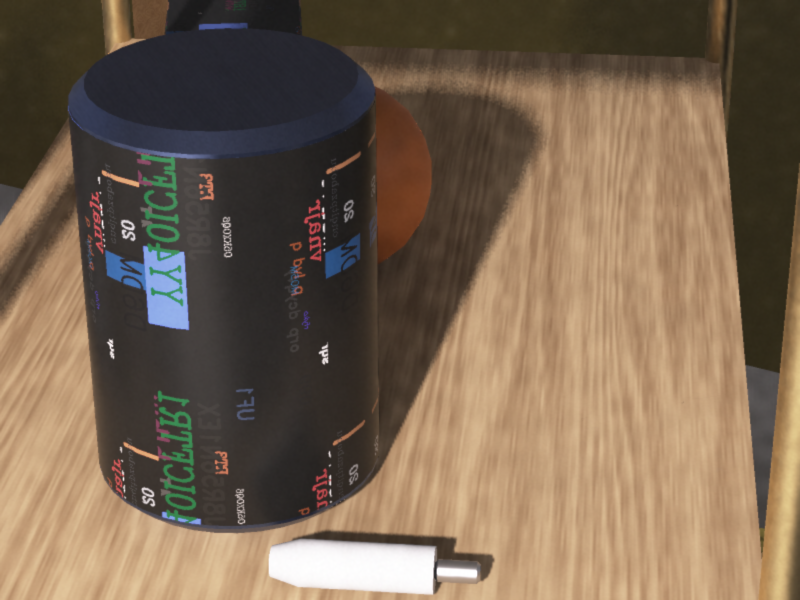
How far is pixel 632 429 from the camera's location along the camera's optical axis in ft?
1.84

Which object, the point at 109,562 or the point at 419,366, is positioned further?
the point at 419,366

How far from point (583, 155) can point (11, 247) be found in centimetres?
20.2

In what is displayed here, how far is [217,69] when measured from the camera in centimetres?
49.9

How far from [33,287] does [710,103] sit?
0.27 m

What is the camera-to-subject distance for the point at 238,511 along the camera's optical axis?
51.0cm

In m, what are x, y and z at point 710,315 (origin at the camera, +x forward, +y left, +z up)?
(0.617, -0.093, -0.005)

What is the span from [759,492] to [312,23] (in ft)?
8.90

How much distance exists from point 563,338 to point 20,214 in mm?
194

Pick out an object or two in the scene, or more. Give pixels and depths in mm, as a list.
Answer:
- can (230,274): 478 mm

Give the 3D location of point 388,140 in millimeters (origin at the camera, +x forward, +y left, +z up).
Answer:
(613, 3, 48)

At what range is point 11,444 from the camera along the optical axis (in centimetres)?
55.5

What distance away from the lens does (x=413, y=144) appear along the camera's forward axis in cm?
62.1

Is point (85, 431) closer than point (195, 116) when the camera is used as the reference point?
No

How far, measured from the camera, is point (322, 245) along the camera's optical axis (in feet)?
1.59

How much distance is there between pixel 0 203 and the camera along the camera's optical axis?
3.778 feet

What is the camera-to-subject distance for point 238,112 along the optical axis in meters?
0.47

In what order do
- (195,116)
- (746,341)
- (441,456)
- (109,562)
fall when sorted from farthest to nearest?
(746,341) > (441,456) > (109,562) > (195,116)
